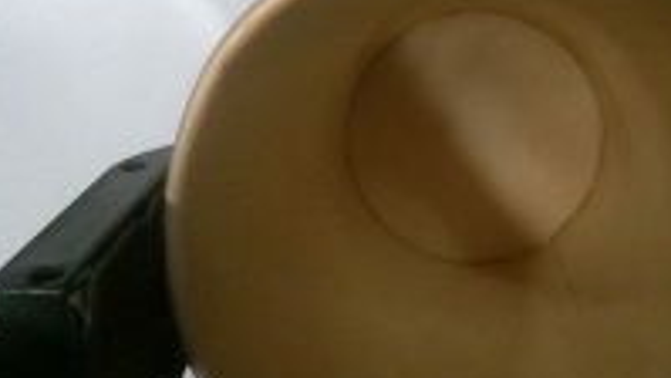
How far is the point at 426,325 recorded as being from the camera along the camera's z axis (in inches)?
5.07

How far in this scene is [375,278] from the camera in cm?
13.6

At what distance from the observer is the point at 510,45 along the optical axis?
0.14 metres

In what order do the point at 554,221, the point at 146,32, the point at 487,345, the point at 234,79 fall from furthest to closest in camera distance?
the point at 146,32 > the point at 554,221 > the point at 487,345 > the point at 234,79

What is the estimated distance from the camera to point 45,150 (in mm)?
351

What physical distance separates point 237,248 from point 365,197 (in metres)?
0.07

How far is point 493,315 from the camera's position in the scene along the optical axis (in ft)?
0.44

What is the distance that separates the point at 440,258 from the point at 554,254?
1.00 inches

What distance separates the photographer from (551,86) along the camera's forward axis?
143 mm

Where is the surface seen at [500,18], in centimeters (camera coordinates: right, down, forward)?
(3.3, -3.3, 14.0)

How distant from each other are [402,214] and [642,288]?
61 mm

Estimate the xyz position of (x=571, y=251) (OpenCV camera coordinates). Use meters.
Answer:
(0.047, 0.012, 0.143)

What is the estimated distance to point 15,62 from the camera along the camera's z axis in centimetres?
34.5

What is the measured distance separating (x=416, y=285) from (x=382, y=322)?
0.077ft

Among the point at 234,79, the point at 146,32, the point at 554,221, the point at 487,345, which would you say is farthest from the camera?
the point at 146,32

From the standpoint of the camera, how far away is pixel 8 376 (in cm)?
7.2

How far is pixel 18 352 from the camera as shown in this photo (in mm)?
70

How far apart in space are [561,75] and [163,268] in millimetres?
92

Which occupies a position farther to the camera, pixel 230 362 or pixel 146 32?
pixel 146 32

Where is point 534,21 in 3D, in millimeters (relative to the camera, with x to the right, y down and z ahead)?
(38, -31, 134)

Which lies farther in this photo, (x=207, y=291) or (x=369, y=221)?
(x=369, y=221)

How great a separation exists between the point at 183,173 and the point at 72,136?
29.3 cm

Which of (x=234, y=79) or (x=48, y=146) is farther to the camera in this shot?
(x=48, y=146)
